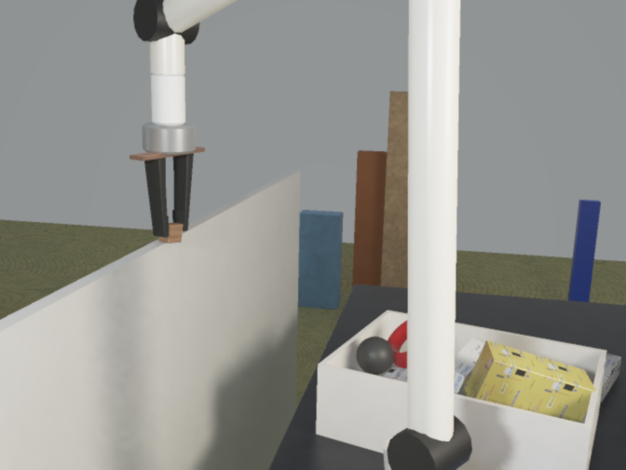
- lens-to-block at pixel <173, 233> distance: 939 mm
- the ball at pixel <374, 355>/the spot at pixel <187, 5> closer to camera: The spot at pixel <187, 5>
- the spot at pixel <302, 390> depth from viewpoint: 2792 mm
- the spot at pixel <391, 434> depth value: 978 mm
